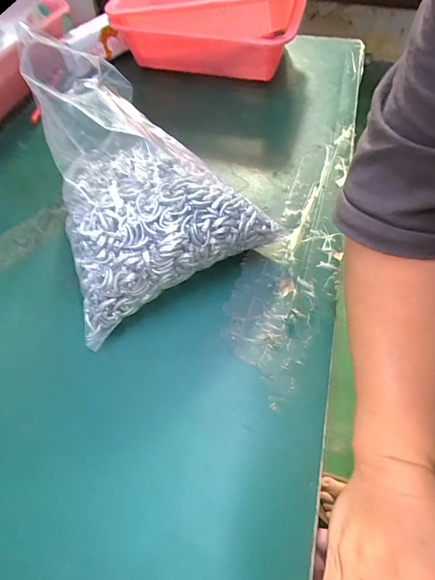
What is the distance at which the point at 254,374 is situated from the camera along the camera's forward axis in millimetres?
325

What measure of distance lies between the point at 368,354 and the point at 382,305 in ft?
0.117

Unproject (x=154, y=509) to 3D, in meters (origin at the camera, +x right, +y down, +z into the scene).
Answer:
(-0.044, 0.153, 0.274)

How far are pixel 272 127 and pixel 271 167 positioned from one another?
8.3 centimetres

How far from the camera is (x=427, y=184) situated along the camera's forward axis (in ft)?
0.757

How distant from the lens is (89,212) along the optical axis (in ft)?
1.062

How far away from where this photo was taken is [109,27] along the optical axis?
539mm

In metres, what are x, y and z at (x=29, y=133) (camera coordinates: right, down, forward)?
(-0.245, -0.203, 0.510)

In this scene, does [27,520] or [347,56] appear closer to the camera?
[27,520]

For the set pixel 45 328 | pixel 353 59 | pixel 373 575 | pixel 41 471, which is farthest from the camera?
pixel 353 59

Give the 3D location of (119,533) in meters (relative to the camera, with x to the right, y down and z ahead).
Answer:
(-0.066, 0.165, 0.265)

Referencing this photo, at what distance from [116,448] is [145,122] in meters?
0.311

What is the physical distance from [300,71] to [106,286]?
1.522 ft

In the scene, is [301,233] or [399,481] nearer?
[399,481]

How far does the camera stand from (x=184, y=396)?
1.038 ft

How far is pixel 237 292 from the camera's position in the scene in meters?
0.373

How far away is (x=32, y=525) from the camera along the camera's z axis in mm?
269

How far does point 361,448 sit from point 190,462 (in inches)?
4.92

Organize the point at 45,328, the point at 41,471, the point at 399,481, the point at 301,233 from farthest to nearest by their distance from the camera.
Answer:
the point at 301,233 > the point at 45,328 > the point at 41,471 > the point at 399,481

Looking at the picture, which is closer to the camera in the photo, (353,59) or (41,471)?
(41,471)

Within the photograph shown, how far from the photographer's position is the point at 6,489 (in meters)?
0.283

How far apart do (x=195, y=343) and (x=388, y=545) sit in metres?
0.194

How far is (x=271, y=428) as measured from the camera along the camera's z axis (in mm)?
299
